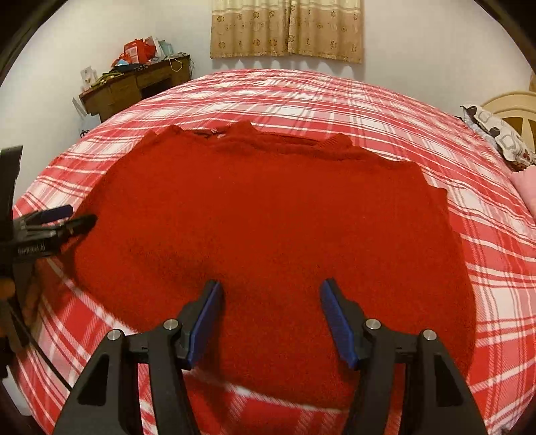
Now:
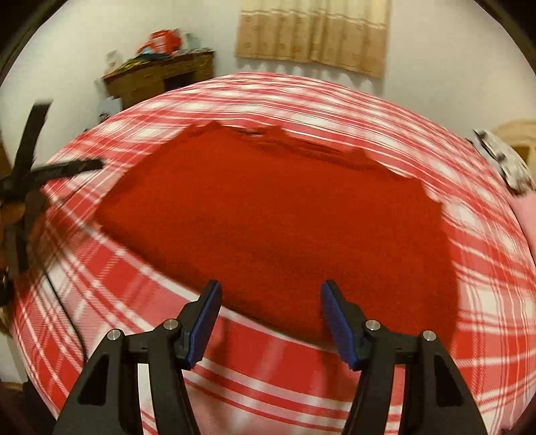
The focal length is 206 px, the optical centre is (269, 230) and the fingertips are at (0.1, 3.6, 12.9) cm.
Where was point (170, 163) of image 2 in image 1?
[130, 179]
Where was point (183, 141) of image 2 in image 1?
[142, 153]
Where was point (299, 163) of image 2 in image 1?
[278, 159]
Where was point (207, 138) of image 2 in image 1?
[167, 145]
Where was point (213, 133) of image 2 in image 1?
[173, 139]
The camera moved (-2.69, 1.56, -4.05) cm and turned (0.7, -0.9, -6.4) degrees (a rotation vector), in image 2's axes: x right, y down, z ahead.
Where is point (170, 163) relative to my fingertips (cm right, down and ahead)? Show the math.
Same point in image 1: (130, 179)
Lens distortion: too large to triangulate
Depth by eye ≈ 23.0 cm
Right of the camera ≈ -12.6 cm
Down from the camera ≈ -8.5 cm
From the fingertips = (right, down, depth) - fingertips = (-12.6, -8.5, 23.0) - (0.1, 3.6, 12.9) = (-12.7, -12.1, 10.1) cm
If I closed now, would that point be between the fingertips? no
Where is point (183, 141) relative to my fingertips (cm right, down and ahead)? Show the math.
Same point in image 1: (142, 153)
Lens distortion: too large to triangulate
Depth by eye ≈ 26.3 cm
Right of the camera ≈ -12.7 cm
Down from the camera ≈ -13.2 cm
From the fingertips = (right, down, depth) - fingertips = (-12.7, -13.2, 26.3) - (0.1, 3.6, 12.9) = (-12.8, -16.8, 13.4) cm
If I closed now, would that point be between the fingertips? no
